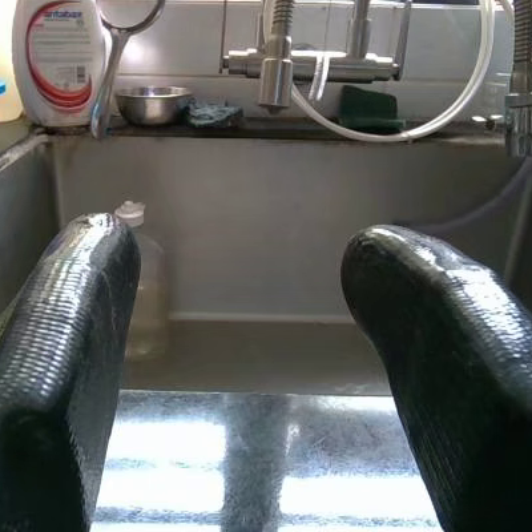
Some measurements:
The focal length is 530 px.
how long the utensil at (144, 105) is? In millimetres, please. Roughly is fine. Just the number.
72
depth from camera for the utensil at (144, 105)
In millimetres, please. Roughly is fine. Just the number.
555
